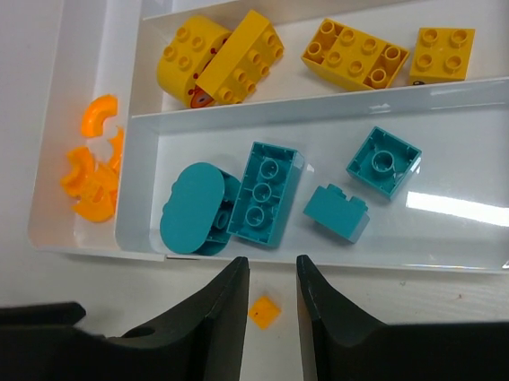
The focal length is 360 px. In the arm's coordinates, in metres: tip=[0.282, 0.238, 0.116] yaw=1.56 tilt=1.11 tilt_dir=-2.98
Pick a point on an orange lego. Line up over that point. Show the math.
Orange lego: at (263, 313)
Spot straight below the gripper: (324, 273)
Offset right in the image ≈ -0.041 m
Offset up in the image ≈ -0.025 m
Image right, in the arm's axes = (cos(yaw), sin(yaw)) = (cos(1.56), sin(1.56)) = (0.011, 1.000)
Image up, in the arm's axes = (-sin(yaw), cos(yaw)) = (-1.000, 0.011)
Move = offset right × image right + offset up × image up = -0.041 × (0.011, 1.000) + (-0.025) × (-1.000, 0.011) = (0.025, -0.041) m
Target = tip + move = (0.282, 0.238) + (0.025, -0.041) = (0.307, 0.197) m
Distance to move = √(0.025² + (-0.041)²) = 0.048 m
Lined up to begin with (within 0.02 m)? 0.048 ≥ 0.02, so no
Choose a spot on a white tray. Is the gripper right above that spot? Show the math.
White tray: at (475, 211)
Spot straight below the gripper: (324, 273)
Offset right in the image ≈ 0.093 m
Offset up in the image ≈ 0.033 m
Image right, in the arm's axes = (cos(yaw), sin(yaw)) = (cos(1.56), sin(1.56)) = (0.011, 1.000)
Image up, in the arm's axes = (-sin(yaw), cos(yaw)) = (-1.000, 0.011)
Move = offset right × image right + offset up × image up = 0.093 × (0.011, 1.000) + 0.033 × (-1.000, 0.011) = (-0.032, 0.093) m
Target = tip + move = (0.282, 0.238) + (-0.032, 0.093) = (0.250, 0.331) m
Distance to move = √((-0.032)² + 0.093²) = 0.098 m
Lined up (within 0.02 m)? 0.098 ≥ 0.02, so no
